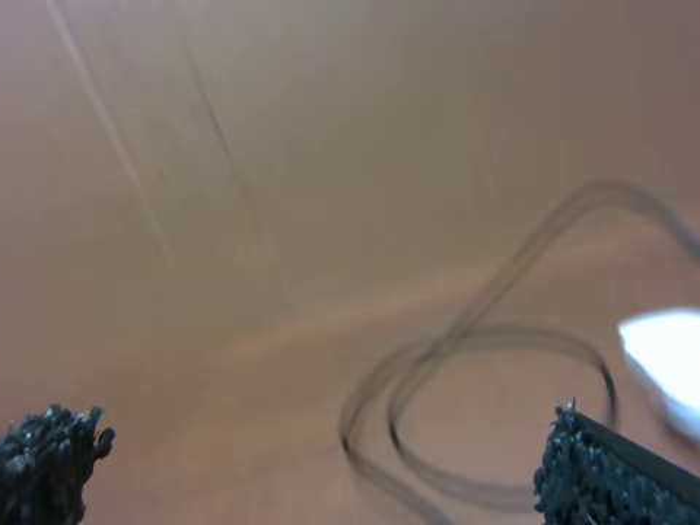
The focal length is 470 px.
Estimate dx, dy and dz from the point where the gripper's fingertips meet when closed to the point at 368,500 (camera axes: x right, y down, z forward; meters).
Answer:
(0.018, 0.132, 0.237)

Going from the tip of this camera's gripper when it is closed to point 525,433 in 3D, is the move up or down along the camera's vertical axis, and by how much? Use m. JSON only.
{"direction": "down", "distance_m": 0.087}

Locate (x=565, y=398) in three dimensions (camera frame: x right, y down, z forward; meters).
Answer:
(0.159, 0.101, 0.358)

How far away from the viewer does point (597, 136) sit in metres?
0.572

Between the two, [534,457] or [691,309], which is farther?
[691,309]

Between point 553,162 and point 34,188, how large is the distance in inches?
26.92

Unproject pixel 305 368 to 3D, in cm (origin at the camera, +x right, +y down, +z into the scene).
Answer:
(-4.9, 11.5, 51.6)

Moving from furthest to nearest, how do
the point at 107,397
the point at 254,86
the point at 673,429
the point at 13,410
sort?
the point at 13,410 → the point at 107,397 → the point at 254,86 → the point at 673,429

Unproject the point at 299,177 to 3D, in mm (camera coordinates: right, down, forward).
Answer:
(-65, -110, 605)

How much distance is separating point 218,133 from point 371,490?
0.450 metres

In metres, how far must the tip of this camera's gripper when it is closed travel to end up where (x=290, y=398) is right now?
0.396

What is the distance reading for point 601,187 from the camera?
0.592m

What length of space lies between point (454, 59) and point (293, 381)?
404 millimetres

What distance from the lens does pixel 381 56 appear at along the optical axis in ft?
1.804

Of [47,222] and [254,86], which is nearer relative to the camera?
[254,86]

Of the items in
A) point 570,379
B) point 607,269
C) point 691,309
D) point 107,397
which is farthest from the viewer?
point 107,397

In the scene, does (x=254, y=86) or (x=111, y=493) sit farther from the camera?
(x=254, y=86)

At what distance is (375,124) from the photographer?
577 millimetres

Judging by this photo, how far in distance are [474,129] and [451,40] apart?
0.104 m

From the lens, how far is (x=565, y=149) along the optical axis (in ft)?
1.899

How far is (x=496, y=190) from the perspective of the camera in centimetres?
59.9

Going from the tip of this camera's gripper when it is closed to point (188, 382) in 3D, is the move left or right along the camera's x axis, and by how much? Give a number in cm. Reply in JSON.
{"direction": "left", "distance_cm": 19.3}

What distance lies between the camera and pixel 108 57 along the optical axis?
1.839 ft

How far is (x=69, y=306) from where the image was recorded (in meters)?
0.690

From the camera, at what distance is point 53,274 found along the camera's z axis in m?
0.672

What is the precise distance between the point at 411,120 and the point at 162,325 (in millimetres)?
459

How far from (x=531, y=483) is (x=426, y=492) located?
6.7cm
